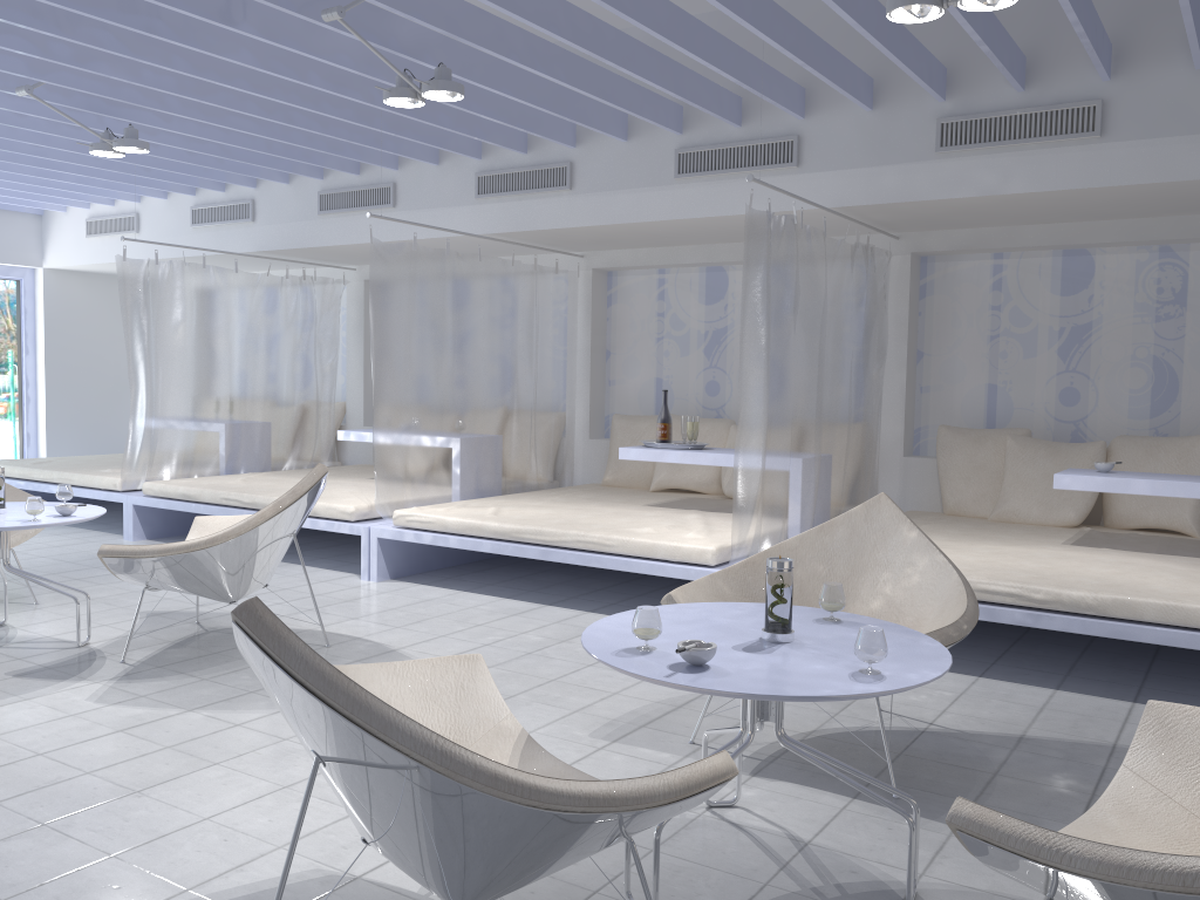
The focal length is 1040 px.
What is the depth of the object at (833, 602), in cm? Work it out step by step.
Opposite edges: (833, 583), (830, 620)
Actual size ≈ 9.4 cm
Apparent size = √((833 − 830)² + (620 − 583)²) = 37 px
Distance from the camera = focal length × actual size ÷ apparent size = 1040 × 9.4 ÷ 37 = 264.2 cm
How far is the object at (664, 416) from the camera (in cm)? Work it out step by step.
Opposite edges: (665, 389), (663, 443)
Actual size ≈ 30.0 cm
Apparent size = √((665 − 663)² + (443 − 389)²) = 54 px
Distance from the camera = focal length × actual size ÷ apparent size = 1040 × 30.0 ÷ 54 = 577.8 cm
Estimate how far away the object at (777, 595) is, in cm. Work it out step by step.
Opposite edges: (778, 557), (778, 642)
Actual size ≈ 19.5 cm
Apparent size = 642 − 557 = 85 px
Distance from the camera = focal length × actual size ÷ apparent size = 1040 × 19.5 ÷ 85 = 238.6 cm
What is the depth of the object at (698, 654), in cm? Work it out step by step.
Opposite edges: (676, 648), (714, 655)
Actual size ≈ 8.1 cm
Apparent size = √((714 − 676)² + (655 − 648)²) = 39 px
Distance from the camera = focal length × actual size ÷ apparent size = 1040 × 8.1 ÷ 39 = 216.0 cm
